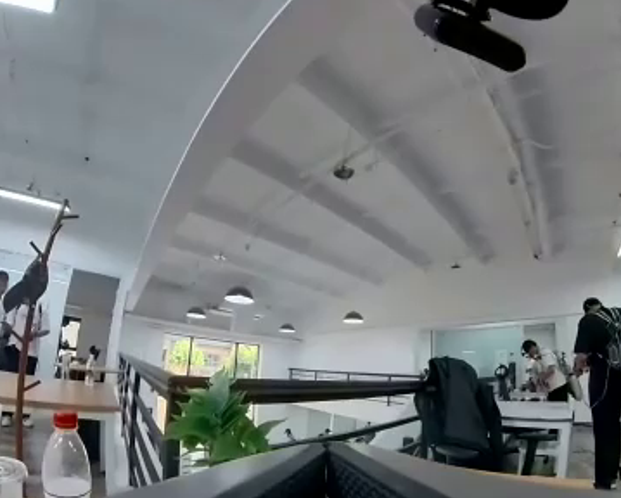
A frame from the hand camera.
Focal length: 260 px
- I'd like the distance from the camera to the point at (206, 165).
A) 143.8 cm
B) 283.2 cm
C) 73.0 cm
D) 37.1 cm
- A
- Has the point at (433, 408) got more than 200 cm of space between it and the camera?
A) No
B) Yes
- A
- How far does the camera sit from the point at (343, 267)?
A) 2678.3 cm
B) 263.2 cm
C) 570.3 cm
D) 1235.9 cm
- C
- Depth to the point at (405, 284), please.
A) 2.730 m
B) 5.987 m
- B
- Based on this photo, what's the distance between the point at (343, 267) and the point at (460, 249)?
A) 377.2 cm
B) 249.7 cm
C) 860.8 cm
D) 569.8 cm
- B
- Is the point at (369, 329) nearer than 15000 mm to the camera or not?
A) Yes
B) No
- A
